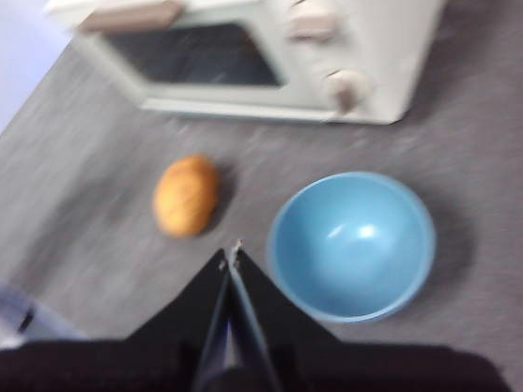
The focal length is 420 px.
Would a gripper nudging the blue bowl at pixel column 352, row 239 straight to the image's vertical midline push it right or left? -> left
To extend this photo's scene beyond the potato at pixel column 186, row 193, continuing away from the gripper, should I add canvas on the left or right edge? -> left
